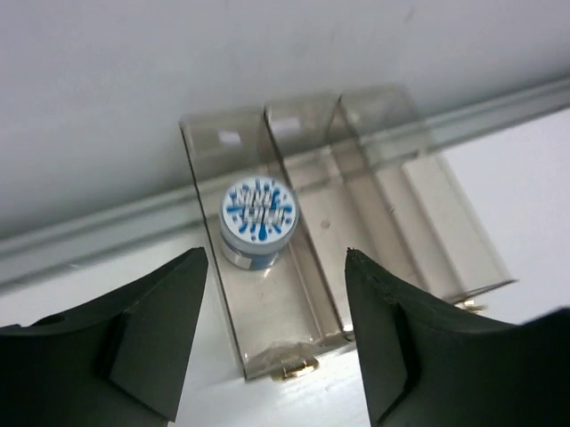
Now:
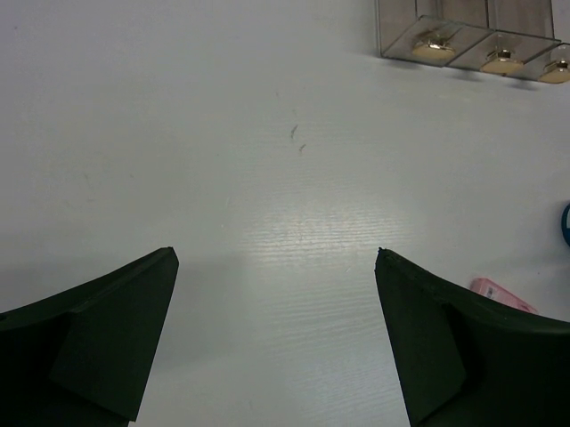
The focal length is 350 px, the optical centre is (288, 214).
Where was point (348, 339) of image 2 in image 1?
out of view
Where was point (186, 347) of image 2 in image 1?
out of view
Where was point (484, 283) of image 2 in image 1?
out of view
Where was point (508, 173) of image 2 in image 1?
out of view
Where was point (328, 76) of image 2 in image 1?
out of view
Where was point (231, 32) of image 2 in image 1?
out of view
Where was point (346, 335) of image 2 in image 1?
out of view
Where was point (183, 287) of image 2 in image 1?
out of view
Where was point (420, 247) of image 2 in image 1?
out of view
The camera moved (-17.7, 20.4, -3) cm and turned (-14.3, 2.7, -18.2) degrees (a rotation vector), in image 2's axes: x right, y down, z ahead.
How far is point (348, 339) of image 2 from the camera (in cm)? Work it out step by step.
Match in image 1: out of view, so can't triangulate
Estimated depth: about 31.4 cm
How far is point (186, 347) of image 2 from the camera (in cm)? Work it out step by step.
Match in image 1: out of view, so can't triangulate
Estimated depth: about 27.6 cm
